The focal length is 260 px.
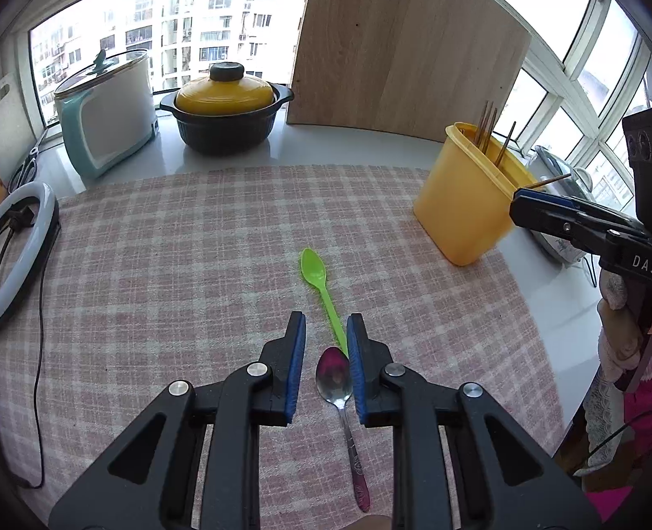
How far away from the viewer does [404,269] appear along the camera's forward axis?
11.64 inches

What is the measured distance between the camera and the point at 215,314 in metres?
0.218

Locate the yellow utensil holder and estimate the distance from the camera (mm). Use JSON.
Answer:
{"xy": [457, 209], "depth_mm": 273}

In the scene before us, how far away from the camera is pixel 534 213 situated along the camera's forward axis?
115 millimetres

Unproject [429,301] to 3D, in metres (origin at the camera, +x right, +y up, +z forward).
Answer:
(0.120, -0.042, 0.280)

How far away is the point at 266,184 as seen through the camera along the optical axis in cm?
31.5

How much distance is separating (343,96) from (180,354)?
0.462 m

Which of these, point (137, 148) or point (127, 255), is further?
point (137, 148)

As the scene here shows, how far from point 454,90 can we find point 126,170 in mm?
644

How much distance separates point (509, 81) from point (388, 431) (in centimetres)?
76.9

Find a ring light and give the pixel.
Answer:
[18, 250]

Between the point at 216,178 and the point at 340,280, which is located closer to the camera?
the point at 340,280

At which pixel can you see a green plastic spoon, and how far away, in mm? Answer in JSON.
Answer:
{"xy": [317, 276], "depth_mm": 258}

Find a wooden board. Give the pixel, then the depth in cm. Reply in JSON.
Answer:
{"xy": [407, 58], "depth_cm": 34.7}

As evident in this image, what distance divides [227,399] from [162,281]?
0.206 m

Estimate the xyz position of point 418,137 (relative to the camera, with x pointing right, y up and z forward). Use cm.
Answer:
(21.3, 28.8, 51.1)

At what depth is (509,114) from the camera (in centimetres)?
64.7

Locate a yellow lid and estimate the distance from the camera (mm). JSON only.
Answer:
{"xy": [225, 104], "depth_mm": 262}

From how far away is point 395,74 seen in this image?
374 millimetres

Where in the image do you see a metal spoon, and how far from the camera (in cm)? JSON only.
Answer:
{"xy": [334, 378], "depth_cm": 19.7}

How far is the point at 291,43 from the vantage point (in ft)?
1.230

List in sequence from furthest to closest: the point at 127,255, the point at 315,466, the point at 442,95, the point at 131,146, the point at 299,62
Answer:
the point at 442,95 > the point at 299,62 > the point at 131,146 > the point at 127,255 > the point at 315,466

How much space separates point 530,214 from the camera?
117 mm
